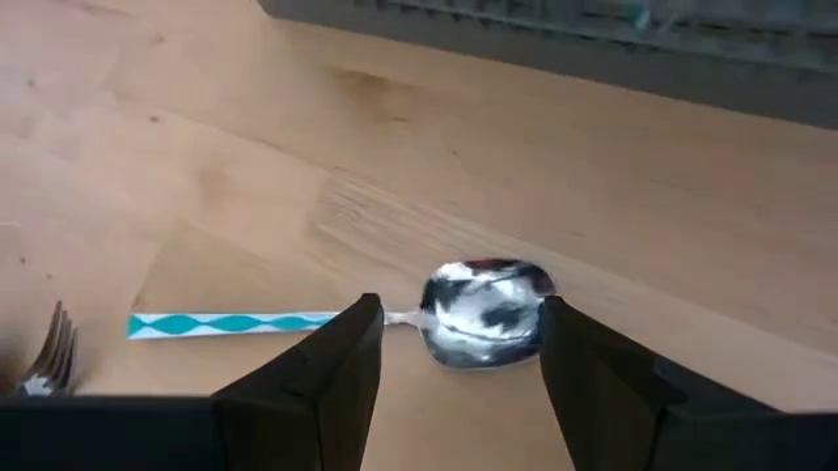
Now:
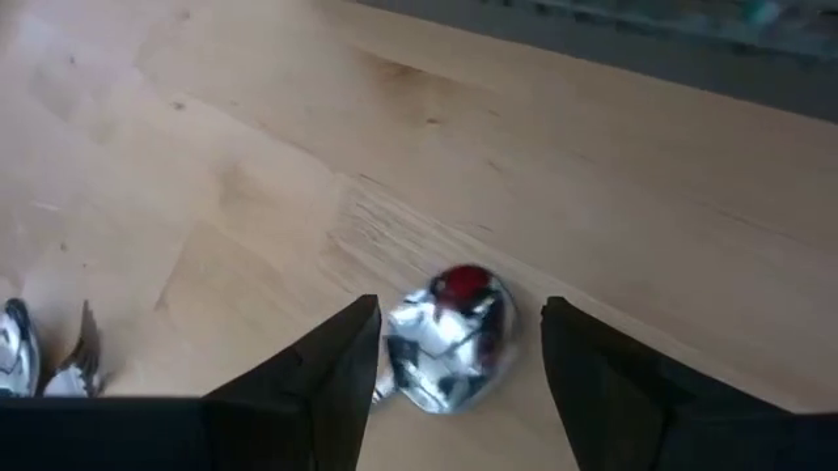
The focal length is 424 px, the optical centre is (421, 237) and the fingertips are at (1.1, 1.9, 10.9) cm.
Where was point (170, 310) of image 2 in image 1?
[149, 307]
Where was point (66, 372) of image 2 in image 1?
[30, 382]
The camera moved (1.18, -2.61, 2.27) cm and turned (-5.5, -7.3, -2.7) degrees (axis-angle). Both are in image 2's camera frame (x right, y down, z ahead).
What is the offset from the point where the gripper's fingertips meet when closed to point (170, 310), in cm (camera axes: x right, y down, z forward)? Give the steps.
Match in image 1: (149, 307)
Lens distortion: small
Without the rotation = (149, 307) rotated by (5.5, 7.3, 2.7) degrees = (220, 252)
Parallax in y = 252 − 310 = -58 px
Pixels from centre = 252 − 237 = 15 px
Depth = (focal length × move down − pixels from centre × move ahead) / parallax = (424 × (-2.61) − 15 × 2.27) / (-58) = (-1106.64 − 34.05) / (-58) = -1140.69 / (-58) = 19.7 cm
Right of the camera = (x − centre x) × depth / focal length = (170 − 421) × 19.7 / 424 = -11.7 cm
Down from the camera = (y − centre y) × depth / focal length = (310 − 237) × 19.7 / 424 = 3.4 cm
Offset = (right, down, depth) − fingertips = (-11.7, 3.4, 19.7) − (1.1, 1.9, 10.9) = (-12.8, 1.5, 8.8) cm
Would the fingertips close on that exact spot? no
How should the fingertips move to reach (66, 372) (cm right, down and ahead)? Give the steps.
Match in image 1: (30, 382)
Lens distortion: small
Without the rotation = (30, 382) rotated by (5.5, 7.3, 2.7) degrees = (123, 311)
Parallax in y = 311 − 372 = -61 px
Pixels from centre = 311 − 237 = 74 px
Depth = (focal length × move down − pixels from centre × move ahead) / parallax = (424 × (-2.61) − 74 × 2.27) / (-61) = (-1106.64 − 167.98) / (-61) = -1274.62 / (-61) = 20.9 cm
Right of the camera ≈ -17.7 cm
Down from the camera ≈ 6.8 cm
Offset = (right, down, depth) − fingertips = (-17.7, 6.8, 20.9) − (1.1, 1.9, 10.9) = (-18.8, 4.9, 10.0) cm
Would the fingertips close on that exact spot? no
